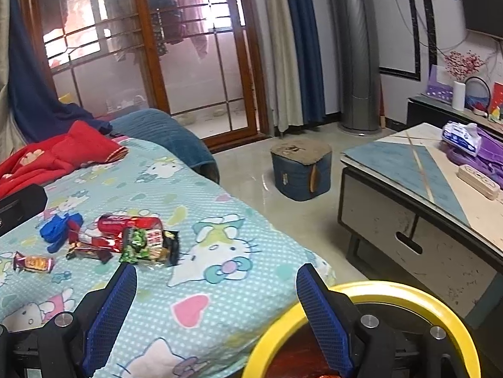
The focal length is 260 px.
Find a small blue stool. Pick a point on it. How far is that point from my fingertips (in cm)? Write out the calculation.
Where the fingertips would meet: pixel (219, 272), depth ≈ 12.9 cm
Small blue stool: pixel (301, 168), depth ≈ 122.4 cm
Ahead = object depth − fingertip depth = 122.4 − 12.9 = 109.5 cm
Right of the fingertips ≈ 41.1 cm
Down from the fingertips ≈ -19.3 cm
Straight-line distance = √(ahead² + right² + down²) = √(109.5² + 41.1² + (-19.3)²) = 118.5 cm
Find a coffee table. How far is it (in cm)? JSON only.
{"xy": [410, 177], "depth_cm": 59.6}
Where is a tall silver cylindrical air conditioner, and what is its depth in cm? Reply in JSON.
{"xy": [352, 36], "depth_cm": 160.5}
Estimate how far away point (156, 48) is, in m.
1.656
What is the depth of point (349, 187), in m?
0.774
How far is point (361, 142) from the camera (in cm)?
184.4
